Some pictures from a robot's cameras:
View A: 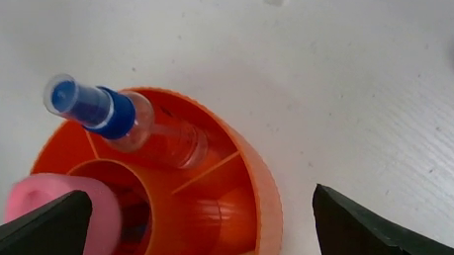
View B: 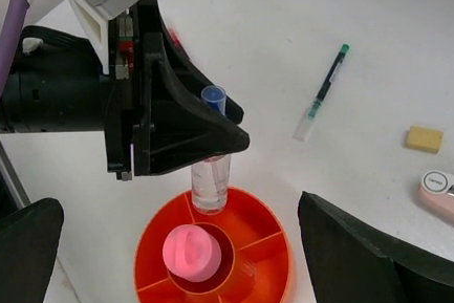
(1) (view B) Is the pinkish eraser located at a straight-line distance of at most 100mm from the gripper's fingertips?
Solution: Nope
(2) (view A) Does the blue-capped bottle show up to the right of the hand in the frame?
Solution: Nope
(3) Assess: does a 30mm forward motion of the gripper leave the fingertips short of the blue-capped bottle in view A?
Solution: Yep
